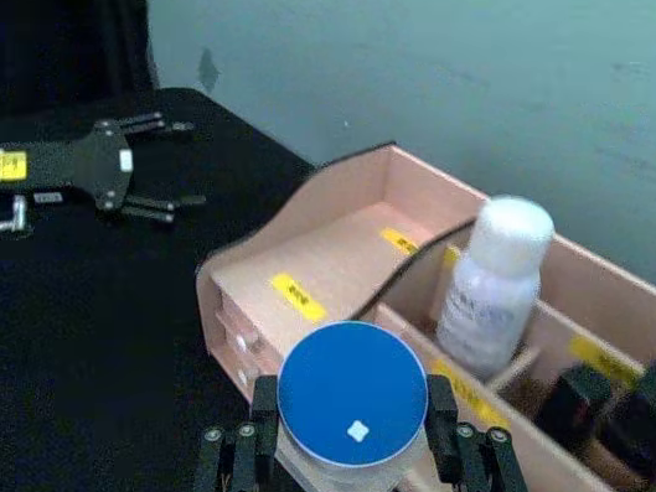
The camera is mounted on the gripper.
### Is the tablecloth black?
Yes, the surface on the left is covered in black.

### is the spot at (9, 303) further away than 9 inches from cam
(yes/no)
yes

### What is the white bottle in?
A compartment of the pink organizer.

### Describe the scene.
A gripper holds a round object with a blue top above a pale pink desk organizer with yellow labels. A white bottle stands in one of the organizer's compartments. Another robot gripper lies over the black surface on the left, and a pale blue-green wall is behind.

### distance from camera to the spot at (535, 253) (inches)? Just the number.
8.8

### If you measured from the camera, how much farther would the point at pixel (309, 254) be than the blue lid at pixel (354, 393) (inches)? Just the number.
8.6

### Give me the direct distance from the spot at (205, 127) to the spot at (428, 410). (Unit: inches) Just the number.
26.0

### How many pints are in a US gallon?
Eight pints.

